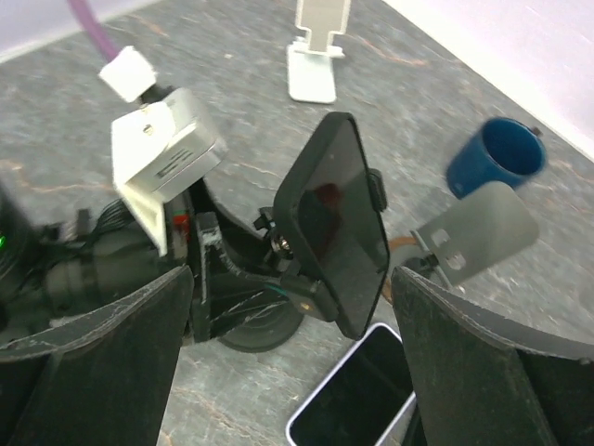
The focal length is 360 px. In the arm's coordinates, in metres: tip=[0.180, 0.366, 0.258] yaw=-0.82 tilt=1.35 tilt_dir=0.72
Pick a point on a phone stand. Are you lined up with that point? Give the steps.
Phone stand: pixel (320, 18)
Where the gripper would land, going straight down: (255, 356)
Error right in the picture ≈ 0.059 m
Error up in the picture ≈ 0.408 m
Picture right, in the arm's axes = (cos(yaw), sin(yaw)) = (cos(-0.82), sin(-0.82)) = (0.682, -0.731)
Picture up, in the arm's axes = (-sin(yaw), cos(yaw)) = (0.731, 0.682)
Move = error right × picture right + error up × picture up = 0.059 × (0.682, -0.731) + 0.408 × (0.731, 0.682) = (0.338, 0.235) m
New position = tip + move = (0.180, 0.366) + (0.338, 0.235) = (0.518, 0.601) m
Length of the move = √(0.338² + 0.235²) = 0.412 m
Lined up (within 0.02 m)? 0.412 ≥ 0.02, so no
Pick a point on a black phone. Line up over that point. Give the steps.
Black phone: pixel (327, 213)
Where the gripper would land, going straight down: (255, 356)
Error right in the picture ≈ 0.023 m
Error up in the picture ≈ 0.045 m
Picture right, in the arm's axes = (cos(yaw), sin(yaw)) = (cos(-0.82), sin(-0.82)) = (0.682, -0.731)
Picture up, in the arm's axes = (-sin(yaw), cos(yaw)) = (0.731, 0.682)
Move = error right × picture right + error up × picture up = 0.023 × (0.682, -0.731) + 0.045 × (0.731, 0.682) = (0.049, 0.014) m
New position = tip + move = (0.180, 0.366) + (0.049, 0.014) = (0.229, 0.380) m
Length of the move = √(0.049² + 0.014²) = 0.051 m
Lined up before moving (within 0.02 m)? 0.051 ≥ 0.02, so no
